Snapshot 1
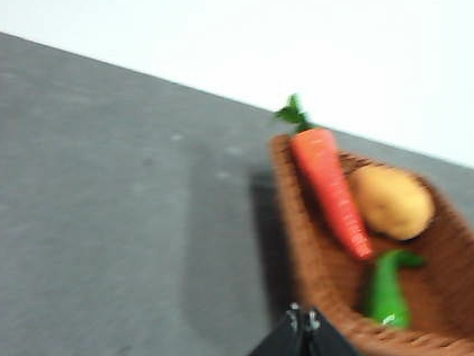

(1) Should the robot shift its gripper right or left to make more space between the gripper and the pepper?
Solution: Left
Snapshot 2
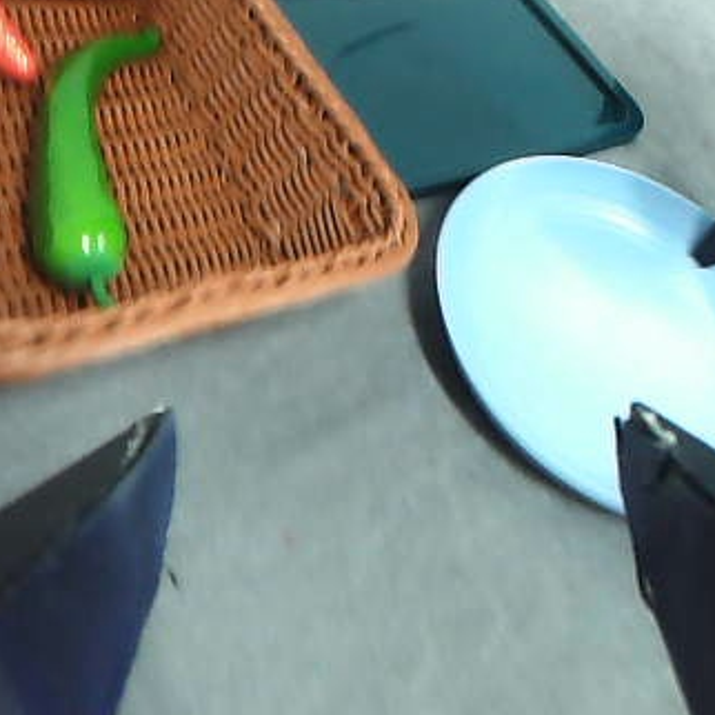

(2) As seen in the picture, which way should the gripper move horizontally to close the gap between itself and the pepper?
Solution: Left
